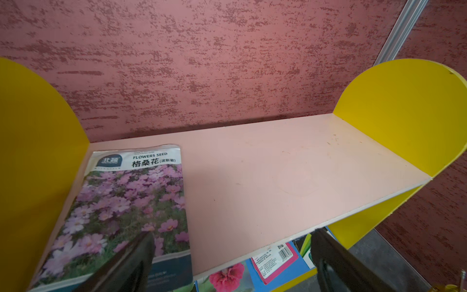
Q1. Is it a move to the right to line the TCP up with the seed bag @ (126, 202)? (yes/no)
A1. no

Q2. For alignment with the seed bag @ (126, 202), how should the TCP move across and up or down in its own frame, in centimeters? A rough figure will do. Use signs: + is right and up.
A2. [-11, -4]

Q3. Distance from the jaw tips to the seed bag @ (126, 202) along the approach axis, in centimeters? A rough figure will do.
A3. 6

